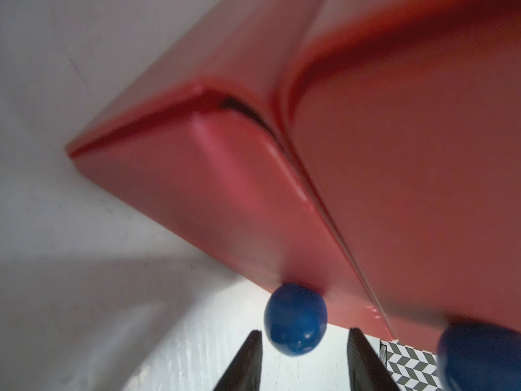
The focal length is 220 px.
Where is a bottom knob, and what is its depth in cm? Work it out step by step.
Pixel: (295, 318)
Edges: (266, 306), (323, 334)
Span in the image = sqrt((323 - 266)^2 + (334 - 306)^2) = 64 px
Real span ≈ 2.9 cm
Distance from the camera = focal length * real span / span in the image = 220 * 2.9 / 64 = 10.0 cm
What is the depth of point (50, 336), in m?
0.061
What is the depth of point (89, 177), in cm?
6.3
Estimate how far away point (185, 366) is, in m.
0.100
